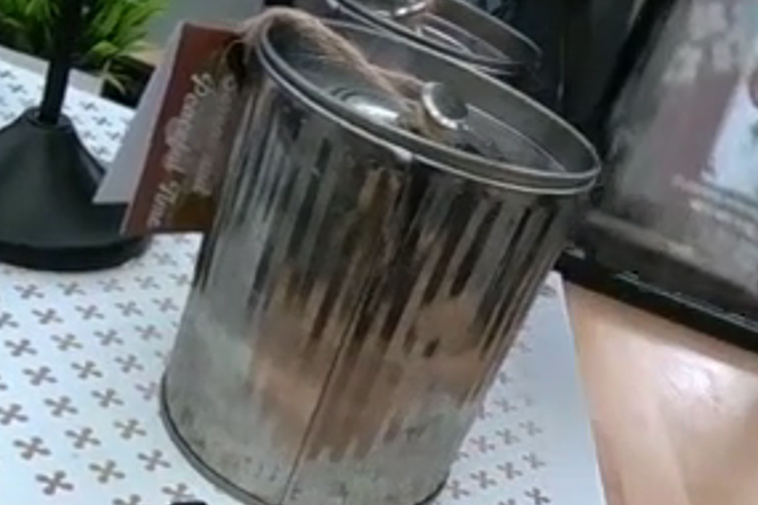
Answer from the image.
grip width for the silver holder: 6.7 cm
the silver holder span: 11.1 cm
